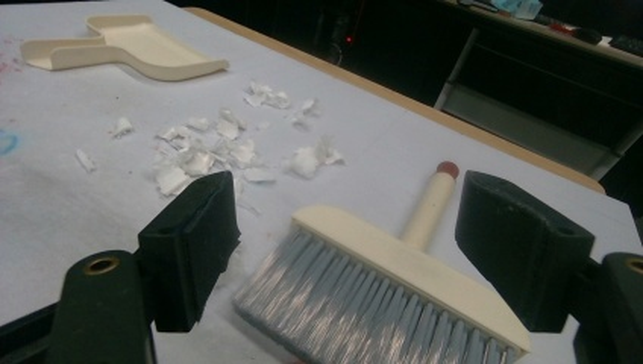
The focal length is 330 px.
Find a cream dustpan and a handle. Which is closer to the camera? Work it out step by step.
Cream dustpan: pixel (146, 44), depth ~ 43.5 cm
Handle: pixel (429, 210), depth ~ 29.1 cm
Depths: 29.1 < 43.5
Closer: handle
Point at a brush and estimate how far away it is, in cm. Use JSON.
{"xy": [358, 301], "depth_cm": 19.8}
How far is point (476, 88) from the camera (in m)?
1.589
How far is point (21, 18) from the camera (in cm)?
41.5
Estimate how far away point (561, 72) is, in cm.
138.3
